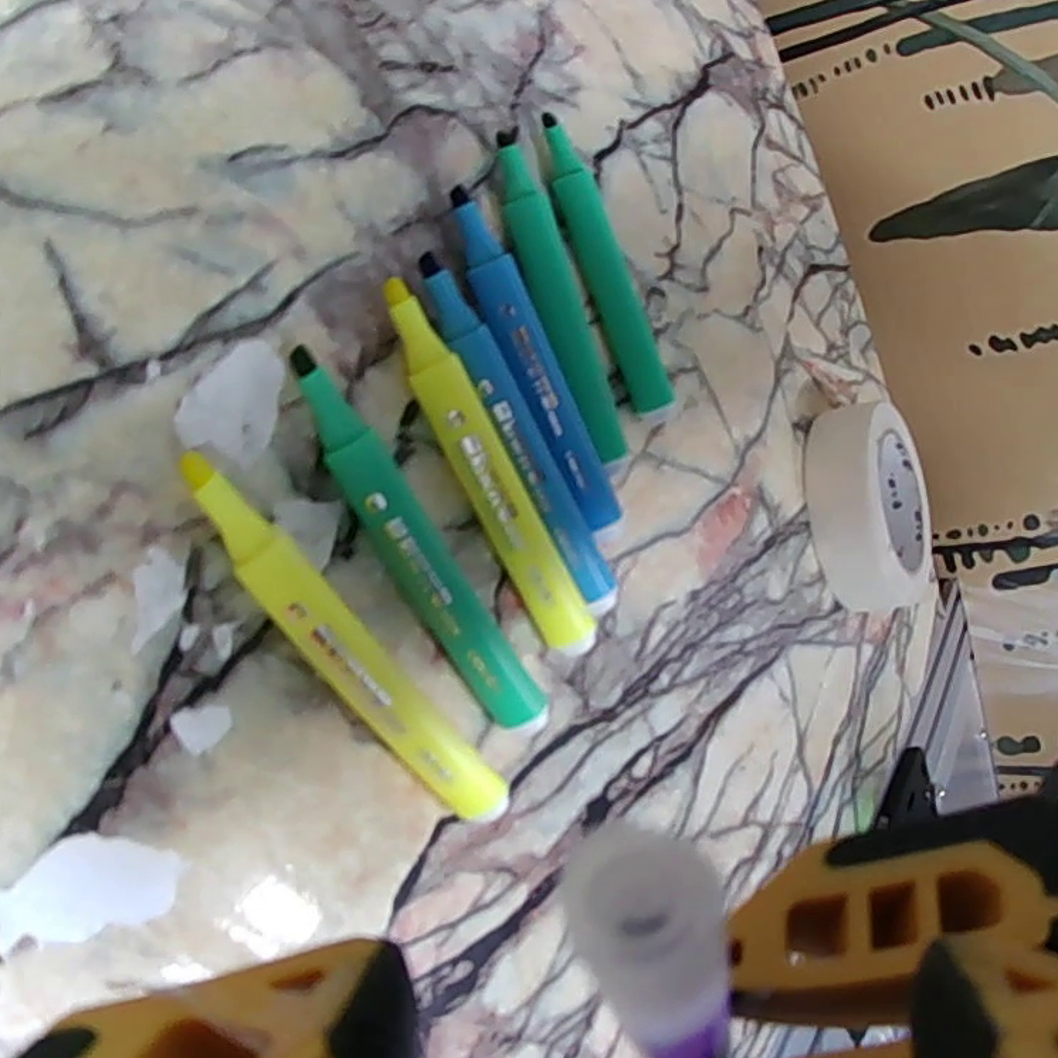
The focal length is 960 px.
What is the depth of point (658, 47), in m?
0.430
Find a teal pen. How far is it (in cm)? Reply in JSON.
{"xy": [406, 543], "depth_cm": 23.0}
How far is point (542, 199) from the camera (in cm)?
29.9
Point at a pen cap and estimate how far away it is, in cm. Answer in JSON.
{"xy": [640, 897], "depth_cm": 8.2}
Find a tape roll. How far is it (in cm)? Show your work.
Pixel: (860, 467)
Edge pixels: (849, 407), (886, 610)
Apparent size = √((886 − 849)² + (610 − 407)²) = 206 px
Physical size ≈ 11.2 cm
Distance = focal length × physical size ÷ apparent size = 960 × 11.2 ÷ 206 = 52.2 cm
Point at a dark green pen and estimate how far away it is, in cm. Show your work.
Pixel: (539, 251)
Edge pixels: (498, 134), (616, 463)
Apparent size = √((616 − 498)² + (463 − 134)²) = 350 px
Physical size ≈ 11.8 cm
Distance = focal length × physical size ÷ apparent size = 960 × 11.8 ÷ 350 = 32.4 cm
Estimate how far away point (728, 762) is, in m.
0.378
